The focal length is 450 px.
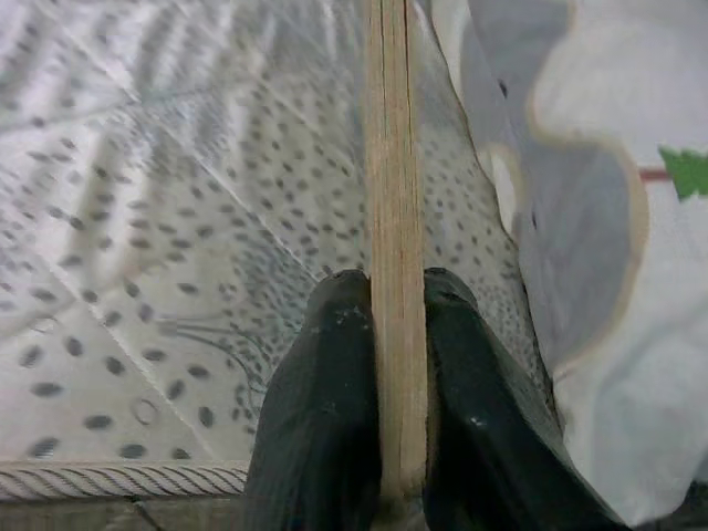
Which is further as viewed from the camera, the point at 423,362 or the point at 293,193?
the point at 293,193

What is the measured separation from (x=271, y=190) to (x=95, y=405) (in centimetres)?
15.4

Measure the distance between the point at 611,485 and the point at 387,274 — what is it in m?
0.228

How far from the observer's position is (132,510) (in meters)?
0.166

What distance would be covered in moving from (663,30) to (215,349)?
39.5cm

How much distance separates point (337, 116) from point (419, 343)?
12.64 inches

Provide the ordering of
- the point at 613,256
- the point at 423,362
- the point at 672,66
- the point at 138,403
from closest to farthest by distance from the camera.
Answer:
the point at 423,362
the point at 138,403
the point at 613,256
the point at 672,66

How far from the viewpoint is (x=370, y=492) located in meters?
0.061

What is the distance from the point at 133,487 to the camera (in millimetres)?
166

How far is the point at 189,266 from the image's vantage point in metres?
0.226

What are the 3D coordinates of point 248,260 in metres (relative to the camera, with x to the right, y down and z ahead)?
(-0.058, -0.002, 0.243)

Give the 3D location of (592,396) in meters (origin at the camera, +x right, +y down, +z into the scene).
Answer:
(0.125, 0.070, 0.237)

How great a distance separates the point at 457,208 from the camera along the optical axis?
0.363 metres

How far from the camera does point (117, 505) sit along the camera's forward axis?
0.537 ft

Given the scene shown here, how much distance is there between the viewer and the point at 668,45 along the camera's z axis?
0.332 m

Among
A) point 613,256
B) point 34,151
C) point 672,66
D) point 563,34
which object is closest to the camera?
point 34,151

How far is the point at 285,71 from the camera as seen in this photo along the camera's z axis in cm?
36.2

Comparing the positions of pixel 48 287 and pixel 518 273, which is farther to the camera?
pixel 518 273

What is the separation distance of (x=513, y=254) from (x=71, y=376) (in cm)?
30.5

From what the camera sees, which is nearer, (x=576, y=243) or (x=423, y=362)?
(x=423, y=362)

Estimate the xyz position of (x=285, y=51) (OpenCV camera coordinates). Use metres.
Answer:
(-0.059, -0.180, 0.380)

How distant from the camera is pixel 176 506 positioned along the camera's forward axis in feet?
0.564

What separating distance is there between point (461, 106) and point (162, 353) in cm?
38.9
